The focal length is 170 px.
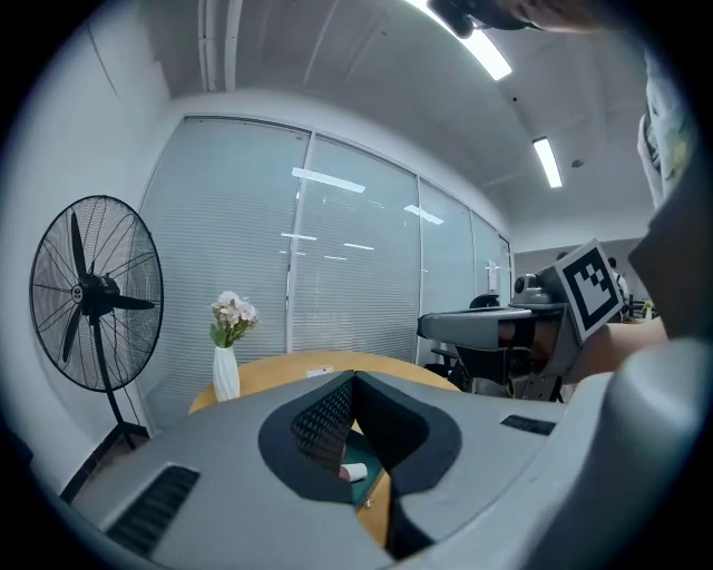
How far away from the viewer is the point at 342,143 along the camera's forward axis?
120.9 centimetres

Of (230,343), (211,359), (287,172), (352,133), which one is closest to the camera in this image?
(230,343)

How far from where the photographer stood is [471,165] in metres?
2.22

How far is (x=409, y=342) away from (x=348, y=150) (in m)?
1.80

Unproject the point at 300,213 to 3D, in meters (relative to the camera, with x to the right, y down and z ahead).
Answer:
(-0.382, -0.483, 1.047)

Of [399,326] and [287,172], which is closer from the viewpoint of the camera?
[287,172]

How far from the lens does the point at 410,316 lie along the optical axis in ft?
4.79

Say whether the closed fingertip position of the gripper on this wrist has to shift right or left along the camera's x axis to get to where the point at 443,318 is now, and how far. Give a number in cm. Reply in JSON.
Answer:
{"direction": "right", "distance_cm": 7.0}

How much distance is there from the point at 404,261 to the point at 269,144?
144.8 cm

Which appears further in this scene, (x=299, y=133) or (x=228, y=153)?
(x=299, y=133)

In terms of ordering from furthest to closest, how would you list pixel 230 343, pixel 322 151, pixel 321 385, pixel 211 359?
pixel 322 151, pixel 211 359, pixel 230 343, pixel 321 385

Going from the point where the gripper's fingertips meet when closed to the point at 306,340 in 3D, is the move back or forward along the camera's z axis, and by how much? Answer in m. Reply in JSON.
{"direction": "forward", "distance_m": 0.930}

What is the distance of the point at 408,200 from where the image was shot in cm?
151.1

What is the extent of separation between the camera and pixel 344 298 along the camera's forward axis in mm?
1173

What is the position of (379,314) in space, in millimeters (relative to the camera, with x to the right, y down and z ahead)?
(174, 233, 1303)

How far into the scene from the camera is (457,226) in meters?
1.90

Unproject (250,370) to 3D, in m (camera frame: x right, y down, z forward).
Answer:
(-0.494, 0.394, 0.651)

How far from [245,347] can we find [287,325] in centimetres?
29.3

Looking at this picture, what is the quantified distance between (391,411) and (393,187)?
67.63 inches

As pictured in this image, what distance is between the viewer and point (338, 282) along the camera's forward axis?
1.16 m

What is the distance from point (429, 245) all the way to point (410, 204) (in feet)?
1.49

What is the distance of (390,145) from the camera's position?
148.0 cm

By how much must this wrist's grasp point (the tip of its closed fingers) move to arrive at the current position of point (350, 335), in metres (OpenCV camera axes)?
(-0.058, 0.314, 1.073)

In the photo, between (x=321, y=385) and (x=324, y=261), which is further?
(x=324, y=261)

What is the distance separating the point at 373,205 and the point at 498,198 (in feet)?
11.61

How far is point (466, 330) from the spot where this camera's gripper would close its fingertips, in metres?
0.09

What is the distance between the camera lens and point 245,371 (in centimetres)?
63.5
